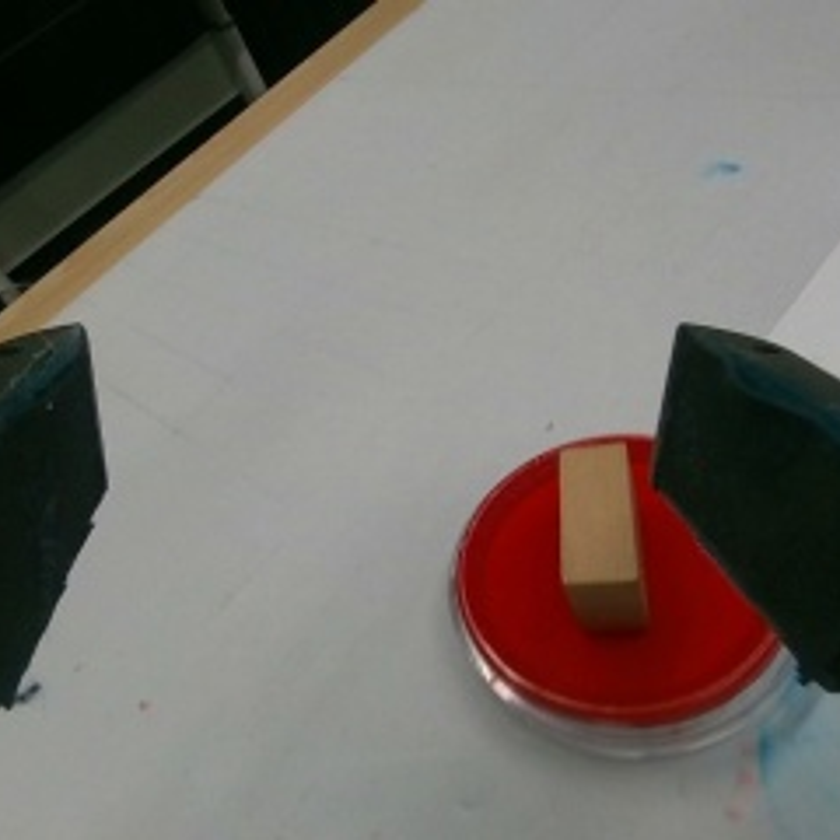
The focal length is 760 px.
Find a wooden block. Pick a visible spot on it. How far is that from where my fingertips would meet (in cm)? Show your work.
Where the fingertips would meet: pixel (373, 387), depth ≈ 10.8 cm
Wooden block: pixel (600, 516), depth ≈ 16.3 cm
Forward = object depth - fingertip depth = 16.3 - 10.8 = 5.5 cm
Right of the fingertips ≈ 5.1 cm
Down from the fingertips ≈ 2.5 cm
Total distance = √(forward² + right² + down²) = √(5.5² + 5.1² + 2.5²) = 7.9 cm
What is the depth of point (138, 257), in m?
0.418
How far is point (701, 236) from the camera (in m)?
0.258
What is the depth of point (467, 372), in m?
0.261
